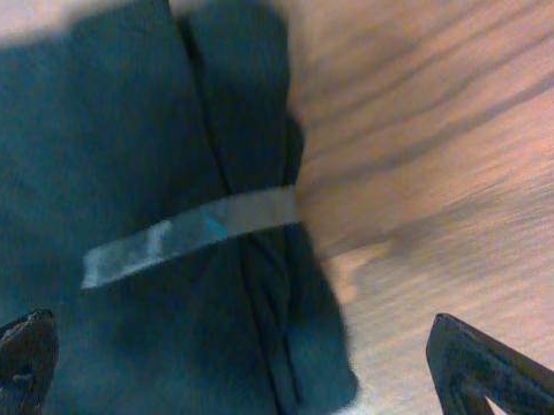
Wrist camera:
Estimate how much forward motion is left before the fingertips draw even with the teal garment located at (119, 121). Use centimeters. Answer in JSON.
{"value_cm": 8.5}
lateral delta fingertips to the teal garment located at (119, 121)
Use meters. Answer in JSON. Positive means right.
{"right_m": -0.052}
